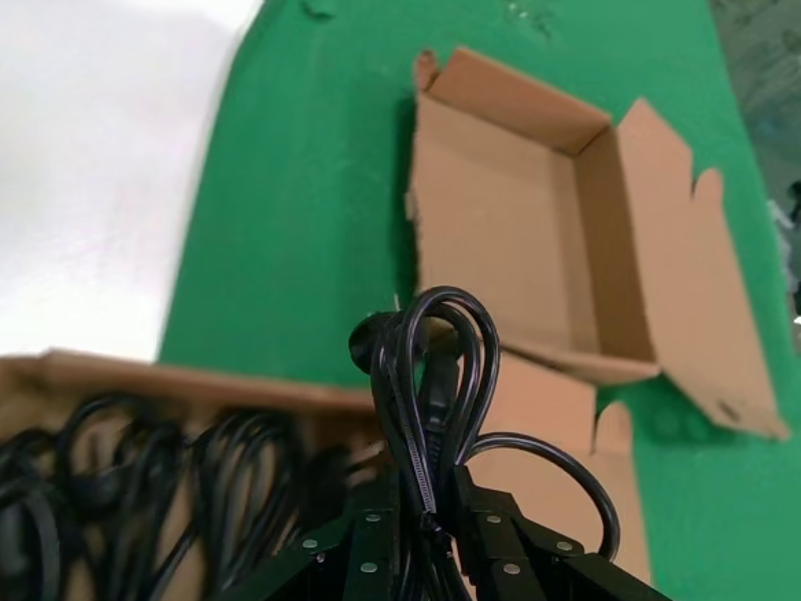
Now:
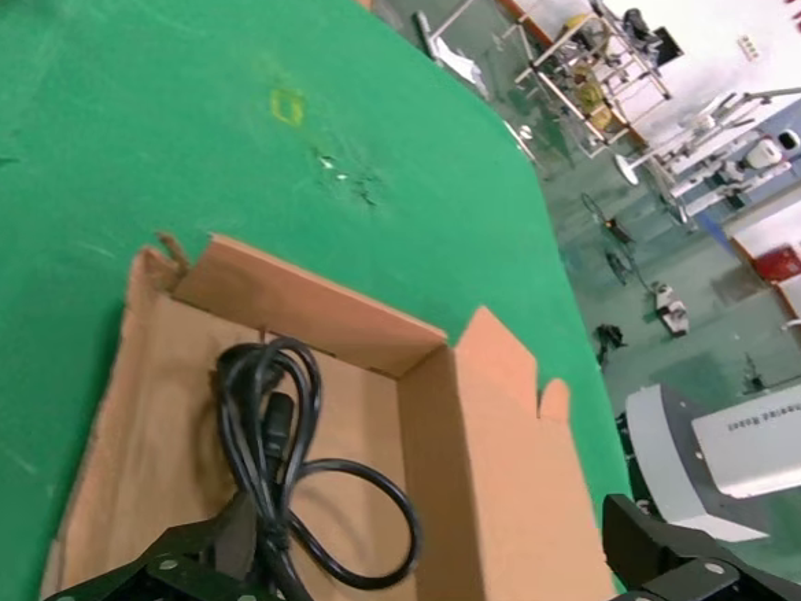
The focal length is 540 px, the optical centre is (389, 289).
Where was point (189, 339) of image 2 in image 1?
[440, 120]
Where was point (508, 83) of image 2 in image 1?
out of view
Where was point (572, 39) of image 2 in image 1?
out of view
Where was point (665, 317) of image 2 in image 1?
out of view
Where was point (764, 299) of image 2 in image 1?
out of view
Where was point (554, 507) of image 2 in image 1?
[701, 256]
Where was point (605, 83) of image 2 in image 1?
out of view
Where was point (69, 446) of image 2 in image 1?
[391, 170]
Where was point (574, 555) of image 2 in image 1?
[716, 288]
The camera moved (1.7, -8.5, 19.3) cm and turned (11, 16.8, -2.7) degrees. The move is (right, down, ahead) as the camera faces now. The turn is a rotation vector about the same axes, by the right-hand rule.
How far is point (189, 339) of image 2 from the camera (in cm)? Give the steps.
Same point in image 1: (440, 120)
Lens distortion: small
With the camera's turn undone = (440, 120) rotated by (-11, -16.8, 2.7) degrees = (286, 227)
Shift in y = 227 - 339 = -112 px
Pixels from centre = 227 - 289 = -62 px
Depth = (focal length · move down - pixels from centre · move ahead) / shift = (540 · (-8.5) - (-62) · 19.3) / (-112) = (-4590 - (-1196.6)) / (-112) = -3393.4 / (-112) = 30.3 cm
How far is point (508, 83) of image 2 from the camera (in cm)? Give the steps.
Same point in image 1: out of view, so can't triangulate
Depth ≈ 398.5 cm
